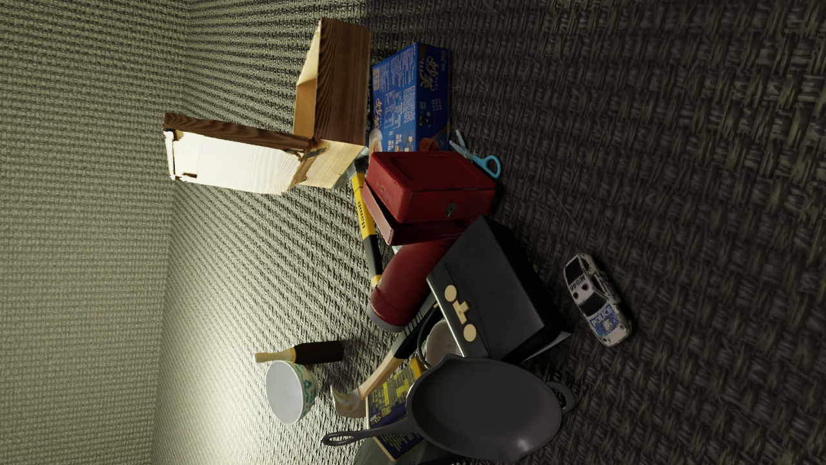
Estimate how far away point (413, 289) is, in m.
0.897
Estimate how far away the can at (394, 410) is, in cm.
89.0
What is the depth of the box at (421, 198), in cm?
84.9
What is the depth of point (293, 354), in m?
1.192
